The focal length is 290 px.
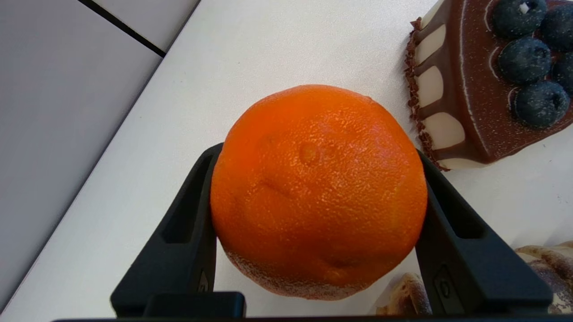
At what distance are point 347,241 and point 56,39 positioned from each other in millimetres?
138

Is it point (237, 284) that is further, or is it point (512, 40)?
point (237, 284)

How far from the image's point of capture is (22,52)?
0.109 metres

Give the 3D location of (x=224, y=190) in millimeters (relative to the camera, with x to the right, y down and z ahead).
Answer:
(-19, 7, 84)

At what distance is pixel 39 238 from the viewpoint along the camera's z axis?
172mm

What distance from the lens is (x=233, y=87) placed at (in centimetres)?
16.5

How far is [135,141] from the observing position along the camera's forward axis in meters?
0.173

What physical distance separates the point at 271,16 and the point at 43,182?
0.153 metres

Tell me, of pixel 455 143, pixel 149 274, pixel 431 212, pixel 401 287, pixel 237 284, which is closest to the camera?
pixel 149 274

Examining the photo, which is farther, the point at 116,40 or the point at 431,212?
the point at 116,40

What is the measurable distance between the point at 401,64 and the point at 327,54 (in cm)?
4.0

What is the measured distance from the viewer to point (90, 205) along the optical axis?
0.576 ft

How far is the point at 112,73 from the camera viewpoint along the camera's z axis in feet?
0.487

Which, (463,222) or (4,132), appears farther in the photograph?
(4,132)

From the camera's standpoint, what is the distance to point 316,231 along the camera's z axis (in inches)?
2.83

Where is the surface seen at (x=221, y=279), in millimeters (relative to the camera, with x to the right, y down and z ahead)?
(-39, 65, 164)

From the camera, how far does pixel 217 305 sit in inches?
2.37

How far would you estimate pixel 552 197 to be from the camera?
0.142 m

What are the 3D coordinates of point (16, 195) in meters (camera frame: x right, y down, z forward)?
(-0.137, 0.015, 0.143)

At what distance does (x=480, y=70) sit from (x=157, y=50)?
0.529ft

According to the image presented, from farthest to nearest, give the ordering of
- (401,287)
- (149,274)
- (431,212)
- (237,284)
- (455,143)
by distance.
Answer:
(237,284), (401,287), (455,143), (431,212), (149,274)

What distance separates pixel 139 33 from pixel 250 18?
0.195 ft

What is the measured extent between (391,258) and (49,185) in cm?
17.8
